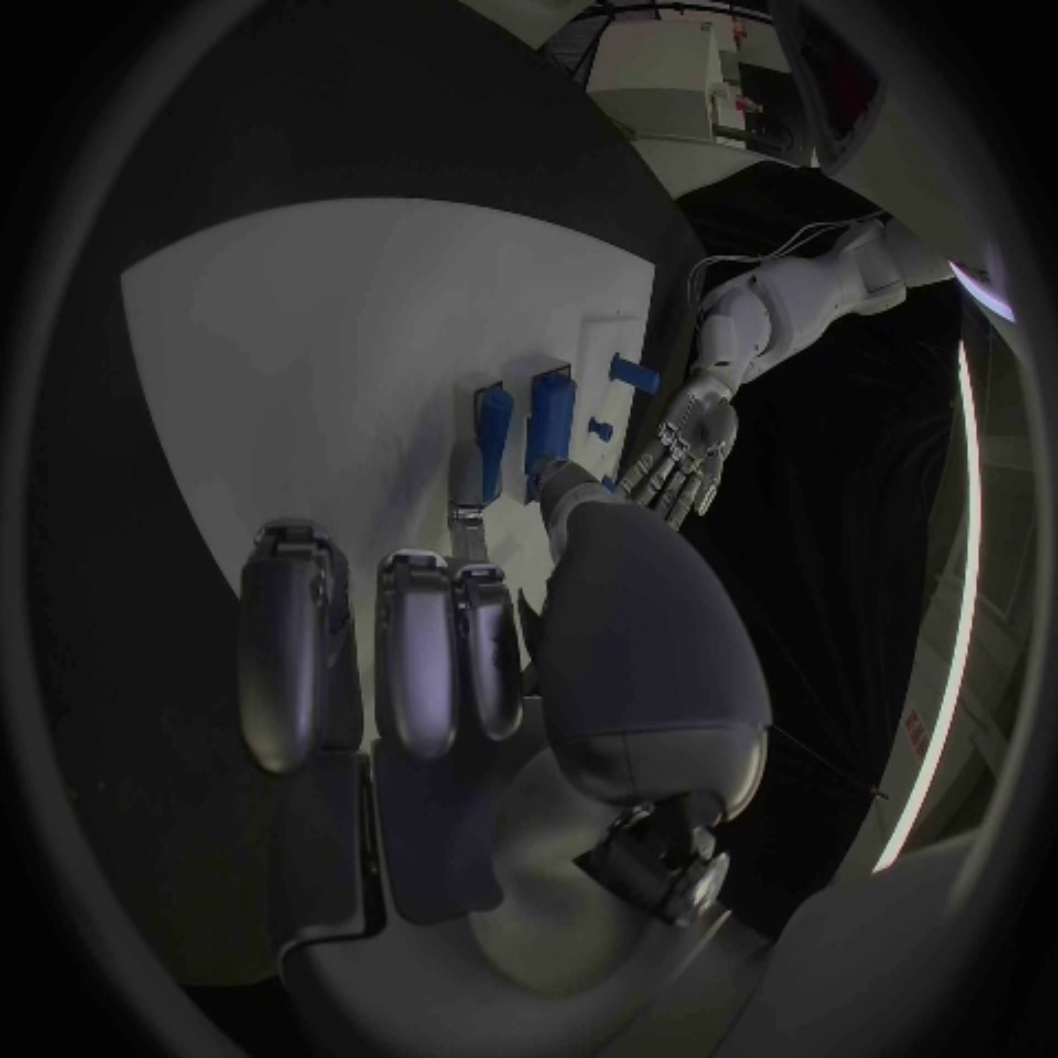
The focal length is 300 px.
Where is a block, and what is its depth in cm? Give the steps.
Pixel: (552, 417)
Opposite edges: (527, 430), (568, 435)
Size in the image = √((568 - 527)² + (435 - 430)²) = 41 px
Physical size ≈ 2.4 cm
Distance from the camera = focal length × physical size / size in the image = 300 × 2.4 / 41 = 17.6 cm
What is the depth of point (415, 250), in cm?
9.3
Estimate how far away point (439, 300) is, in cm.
11.1
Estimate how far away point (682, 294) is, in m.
0.406
